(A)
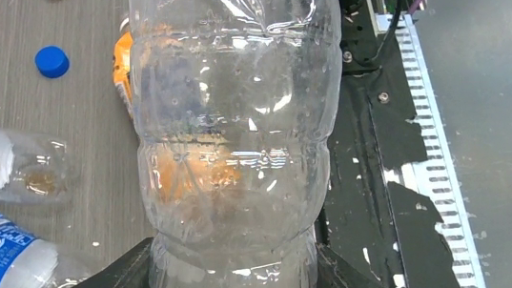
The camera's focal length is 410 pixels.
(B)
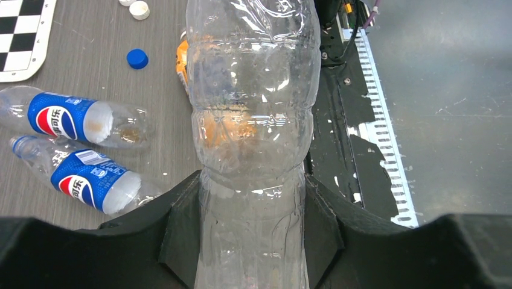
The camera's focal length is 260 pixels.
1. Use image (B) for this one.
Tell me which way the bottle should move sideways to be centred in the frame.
right
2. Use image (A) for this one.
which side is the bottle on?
left
